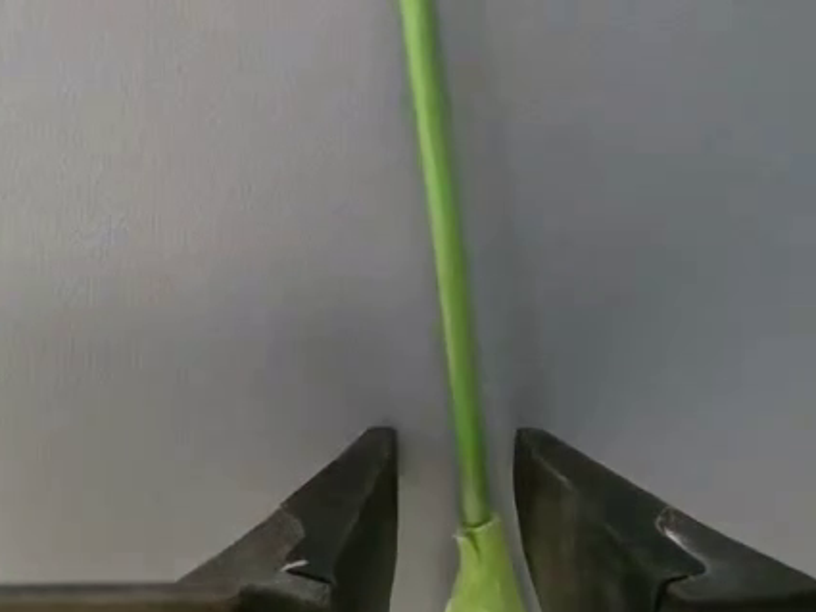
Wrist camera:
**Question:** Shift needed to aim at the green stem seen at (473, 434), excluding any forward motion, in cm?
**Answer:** 0.2 right, then 0.9 up

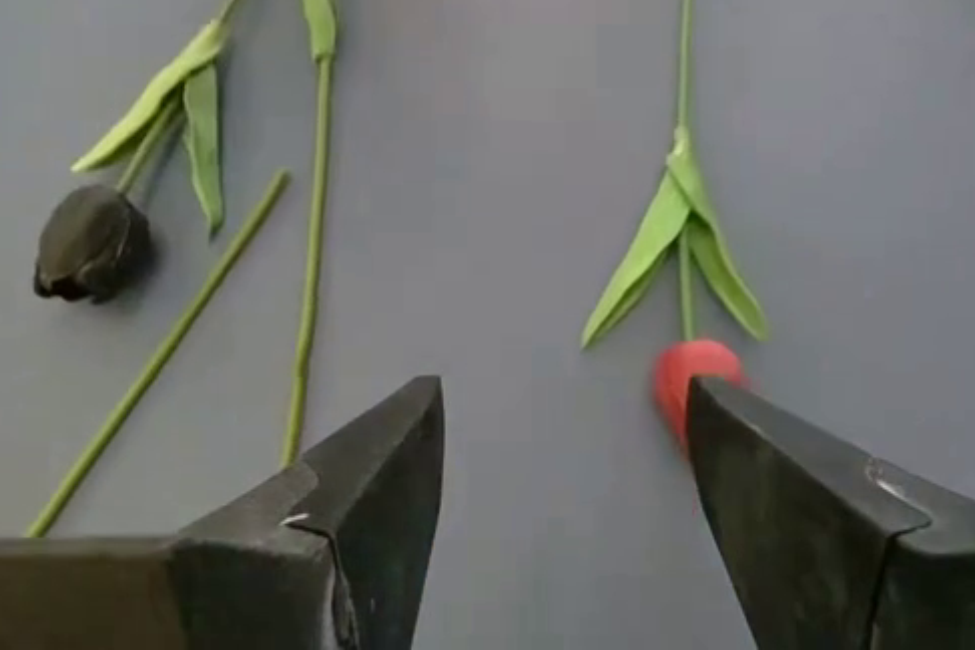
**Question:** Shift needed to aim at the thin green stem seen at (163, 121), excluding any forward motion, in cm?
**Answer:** 16.2 left, then 3.0 up

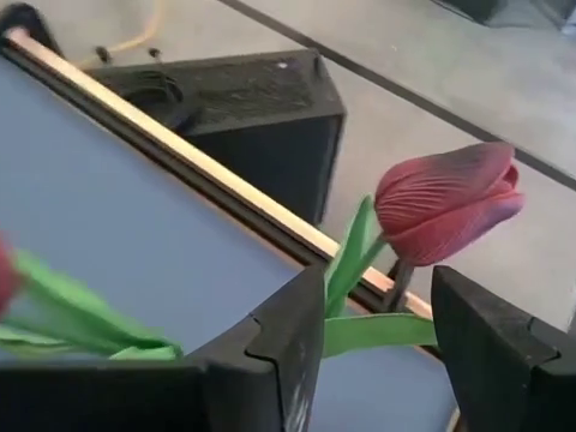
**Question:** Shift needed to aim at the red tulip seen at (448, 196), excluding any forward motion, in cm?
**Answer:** 2.2 right, then 2.0 up

